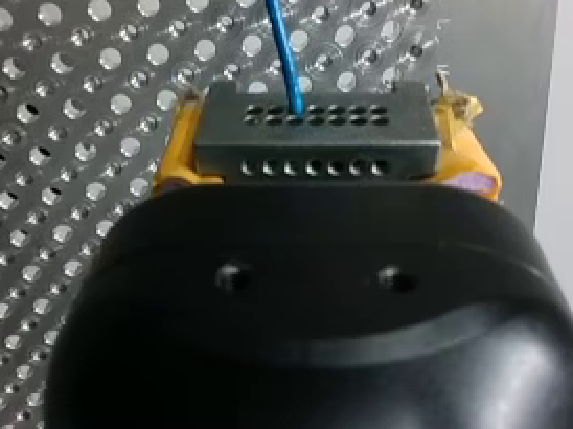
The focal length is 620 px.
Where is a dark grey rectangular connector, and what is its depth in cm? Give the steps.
Position in the image: (364, 137)
Opposite edges: (199, 131), (436, 131)
Size in the image = 436 - 199 = 237 px
Physical size ~ 4.7 cm
Distance = focal length * physical size / size in the image = 620 * 4.7 / 237 = 12.3 cm
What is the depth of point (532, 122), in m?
0.30
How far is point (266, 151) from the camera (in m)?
0.12
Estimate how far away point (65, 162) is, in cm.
28.7
